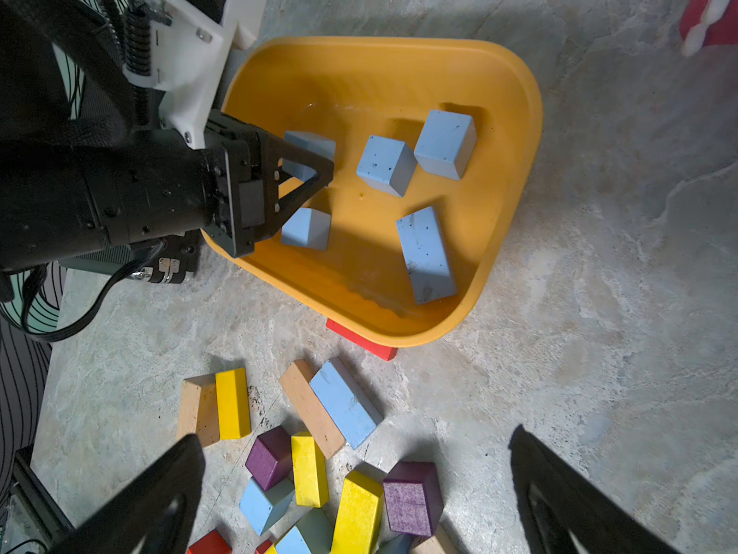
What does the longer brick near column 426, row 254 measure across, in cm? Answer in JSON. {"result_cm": 2.8}
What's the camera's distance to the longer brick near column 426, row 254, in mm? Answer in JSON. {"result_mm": 218}
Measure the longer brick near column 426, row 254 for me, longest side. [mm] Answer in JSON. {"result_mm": 59}
